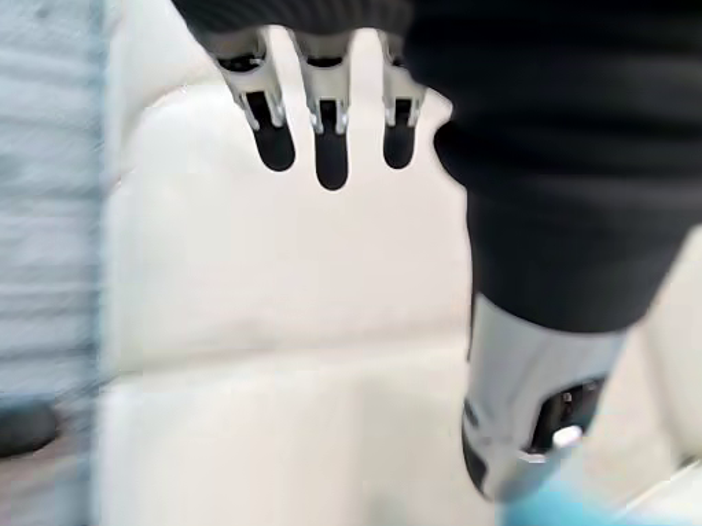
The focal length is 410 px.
Question: What distance separates the surface at <576, 420> from the camera?
(a) 15.9 centimeters
(b) 7.3 centimeters
(c) 10.8 centimeters
(d) 23.4 centimeters
Answer: (b)

Question: In this picture, how far from the camera is the surface at <458, 180>?
(a) 3.9 centimeters
(b) 6.5 centimeters
Answer: (b)

Question: Find the distance between the surface at <632, 339> and the camera.
(a) 30.3 centimeters
(b) 74.0 centimeters
(c) 47.3 centimeters
(d) 19.4 centimeters
Answer: (c)

Question: Work out how far the surface at <502, 442> is from the camera's viewpoint.
(a) 7.9 centimeters
(b) 3.9 centimeters
Answer: (a)

Question: Which is closer to the camera if you compare the surface at <668, 474> and the surface at <554, 389>?
(a) the surface at <554, 389>
(b) the surface at <668, 474>
Answer: (a)

Question: How far away does the surface at <526, 495> sit from the point where this was shot?
(a) 5.1 centimeters
(b) 8.7 centimeters
Answer: (b)

Question: Not the pixel distance, the real one: how far is the surface at <458, 180> from the surface at <576, 420>?
(a) 4.8 centimeters
(b) 2.8 centimeters
Answer: (a)

